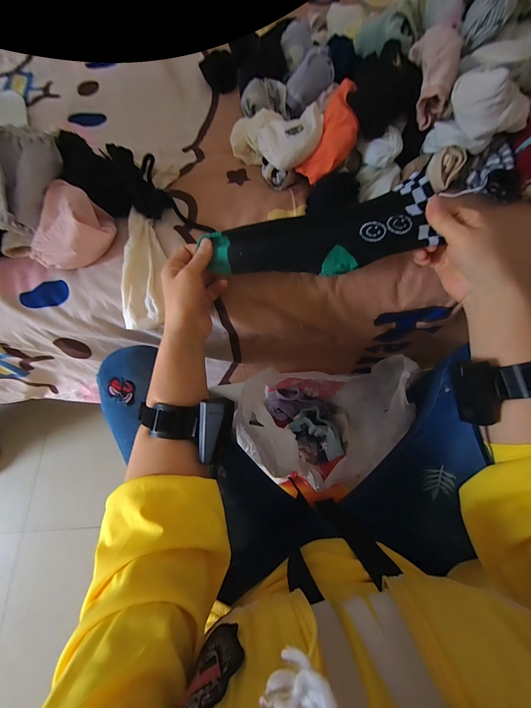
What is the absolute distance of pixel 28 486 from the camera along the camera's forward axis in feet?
2.480

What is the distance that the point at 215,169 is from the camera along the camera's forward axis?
44.2 cm

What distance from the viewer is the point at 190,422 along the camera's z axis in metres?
0.301

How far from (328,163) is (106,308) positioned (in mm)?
364

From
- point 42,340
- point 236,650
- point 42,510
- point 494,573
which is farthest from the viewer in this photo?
point 42,510

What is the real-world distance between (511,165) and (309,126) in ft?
0.904

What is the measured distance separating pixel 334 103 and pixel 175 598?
1.845ft

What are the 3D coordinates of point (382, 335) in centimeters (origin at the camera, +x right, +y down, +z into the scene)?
(19.8, -3.2, 46.2)

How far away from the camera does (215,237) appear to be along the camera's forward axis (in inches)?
13.24

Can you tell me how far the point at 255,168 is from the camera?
439 millimetres

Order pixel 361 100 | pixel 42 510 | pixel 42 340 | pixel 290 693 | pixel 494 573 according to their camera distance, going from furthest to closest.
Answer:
pixel 42 510
pixel 42 340
pixel 361 100
pixel 494 573
pixel 290 693

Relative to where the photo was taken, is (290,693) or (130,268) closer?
(290,693)

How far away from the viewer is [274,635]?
0.187 meters

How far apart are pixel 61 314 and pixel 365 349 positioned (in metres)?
0.502

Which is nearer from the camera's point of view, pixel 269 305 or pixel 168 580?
pixel 168 580

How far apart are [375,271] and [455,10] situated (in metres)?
0.347

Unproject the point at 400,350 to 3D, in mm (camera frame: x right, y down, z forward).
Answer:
(262, -7, 528)

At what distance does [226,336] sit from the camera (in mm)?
434

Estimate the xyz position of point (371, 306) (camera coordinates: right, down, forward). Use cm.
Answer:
(15.6, -7.1, 40.1)

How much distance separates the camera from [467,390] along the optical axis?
29.6 cm

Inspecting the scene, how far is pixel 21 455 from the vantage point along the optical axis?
2.541 feet

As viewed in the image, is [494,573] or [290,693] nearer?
[290,693]

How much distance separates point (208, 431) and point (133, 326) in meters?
0.183
